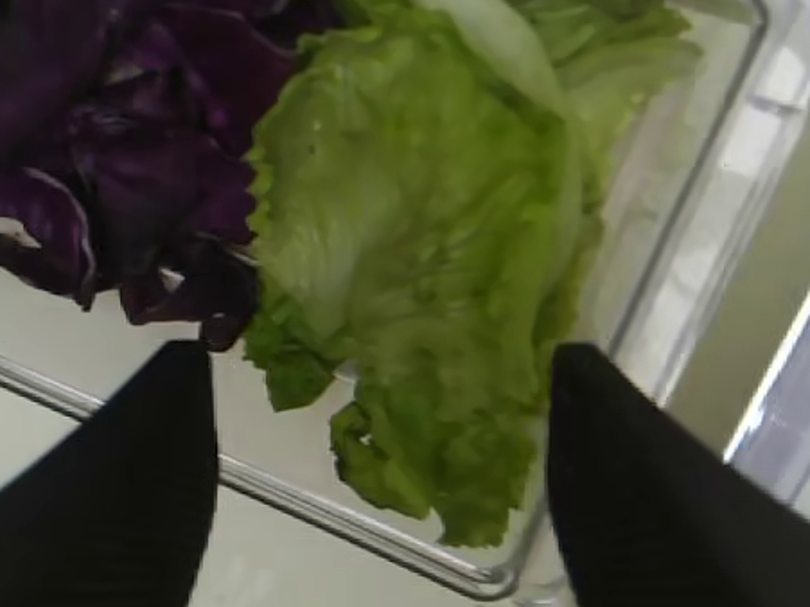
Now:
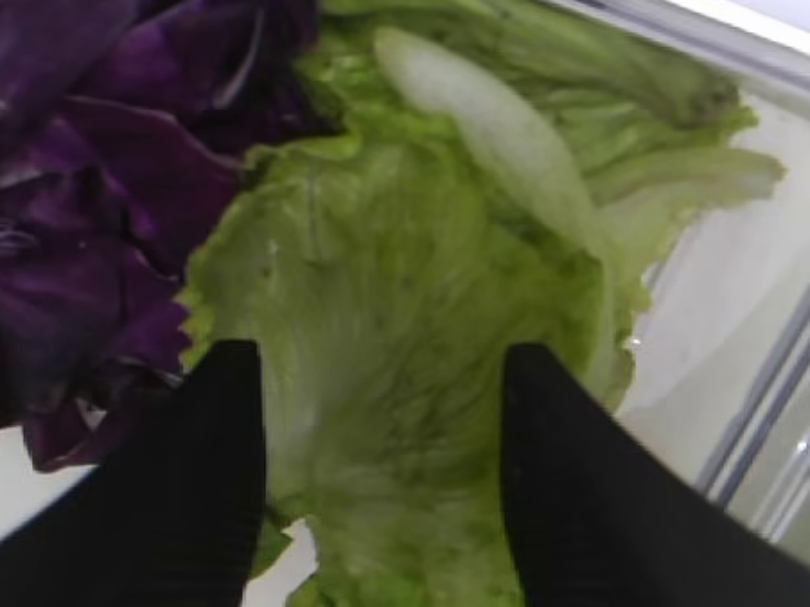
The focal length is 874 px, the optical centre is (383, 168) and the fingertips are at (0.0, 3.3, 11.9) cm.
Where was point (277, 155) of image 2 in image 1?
[320, 43]
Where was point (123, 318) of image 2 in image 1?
[198, 198]
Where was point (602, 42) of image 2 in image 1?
out of view
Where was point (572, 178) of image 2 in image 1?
[542, 61]
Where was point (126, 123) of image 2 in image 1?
[206, 25]
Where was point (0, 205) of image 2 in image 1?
[109, 99]
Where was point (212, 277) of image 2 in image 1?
[272, 144]
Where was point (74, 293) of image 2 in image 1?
[162, 176]
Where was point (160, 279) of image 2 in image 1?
[229, 160]
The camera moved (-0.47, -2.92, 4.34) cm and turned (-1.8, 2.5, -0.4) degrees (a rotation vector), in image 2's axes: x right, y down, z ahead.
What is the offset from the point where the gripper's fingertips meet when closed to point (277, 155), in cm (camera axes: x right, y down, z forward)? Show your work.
In image 1: (320, 43)
Lens distortion: small
Without the rotation = (320, 43) rotated by (1.8, -2.5, 0.4) degrees = (282, 14)
Parallax in y = 14 - 155 = -141 px
Pixels from centre = 14 - 168 = -154 px
Depth = (focal length * move down - pixels from centre * move ahead) / parallax = (874 * (-2.92) - (-154) * 4.34) / (-141) = (-2552.08 - (-668.36)) / (-141) = -1883.72 / (-141) = 13.4 cm
Right of the camera = (x - centre x) * depth / focal length = (277 - 383) * 13.4 / 874 = -1.6 cm
Down from the camera = (y - centre y) * depth / focal length = (155 - 168) * 13.4 / 874 = -0.2 cm
From the fingertips = (right, down, depth) - fingertips = (-1.6, -0.2, 13.4) - (0.0, 3.3, 11.9) = (-1.6, -3.5, 1.5) cm
If I closed now, would that point be between the fingertips? no
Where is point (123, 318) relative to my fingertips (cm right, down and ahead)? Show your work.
In image 1: (198, 198)
Lens distortion: small
Without the rotation = (198, 198) rotated by (1.8, -2.5, 0.4) degrees = (158, 169)
Parallax in y = 169 - 318 = -149 px
Pixels from centre = 169 - 168 = 1 px
Depth = (focal length * move down - pixels from centre * move ahead) / parallax = (874 * (-2.92) - 1 * 4.34) / (-149) = (-2552.08 - 4.34) / (-149) = -2556.42 / (-149) = 17.2 cm
Right of the camera = (x - centre x) * depth / focal length = (123 - 383) * 17.2 / 874 = -5.1 cm
Down from the camera = (y - centre y) * depth / focal length = (318 - 168) * 17.2 / 874 = 3.0 cm
From the fingertips = (right, down, depth) - fingertips = (-5.1, 3.0, 17.2) - (0.0, 3.3, 11.9) = (-5.1, -0.3, 5.3) cm
If I closed now, would that point be between the fingertips? no
